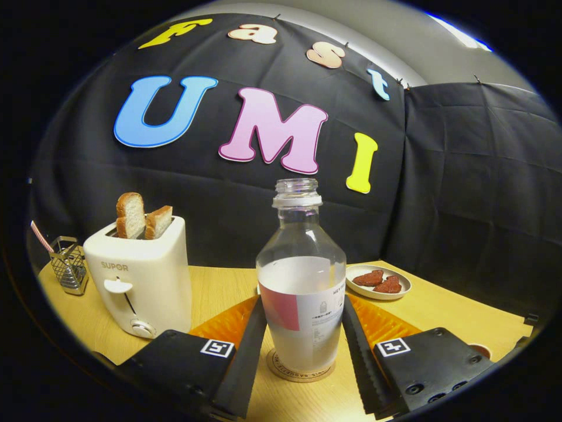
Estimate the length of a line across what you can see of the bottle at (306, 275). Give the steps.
Physical size ≈ 5.3 cm
Edges: (257, 275), (345, 275)
Size in pixels = 345 − 257 = 88 px
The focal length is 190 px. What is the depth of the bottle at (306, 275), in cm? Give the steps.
Distance from the camera = focal length × physical size / size in pixels = 190 × 5.3 / 88 = 11.4 cm
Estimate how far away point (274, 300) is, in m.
0.106
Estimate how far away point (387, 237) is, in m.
1.117
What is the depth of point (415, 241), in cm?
102.8
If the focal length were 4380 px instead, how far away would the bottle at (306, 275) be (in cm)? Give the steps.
Distance from the camera = focal length × physical size / size in pixels = 4380 × 5.3 / 88 = 263.8 cm
